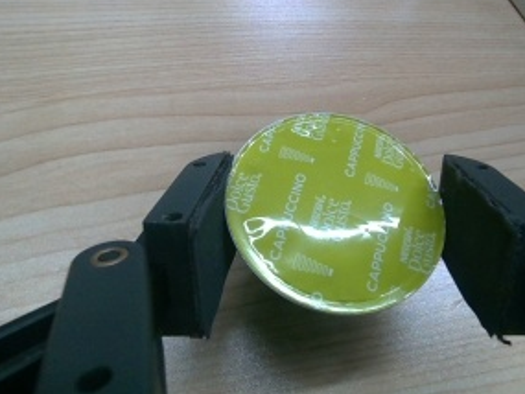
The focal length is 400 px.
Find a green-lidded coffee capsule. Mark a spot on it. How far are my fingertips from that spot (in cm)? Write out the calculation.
Where the fingertips would meet: pixel (329, 174), depth ~ 10.8 cm
Green-lidded coffee capsule: pixel (334, 210), depth ~ 8.8 cm
Forward = object depth - fingertip depth = 8.8 - 10.8 = -2.0 cm
Right of the fingertips ~ 0.0 cm
Down from the fingertips ~ 0.9 cm
Distance = sqrt(forward**2 + right**2 + down**2) = sqrt((-2.0)**2 + 0.0**2 + 0.9**2) = 2.2 cm
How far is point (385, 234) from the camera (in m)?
0.087
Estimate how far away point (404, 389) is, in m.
0.109
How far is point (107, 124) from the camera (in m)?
0.141
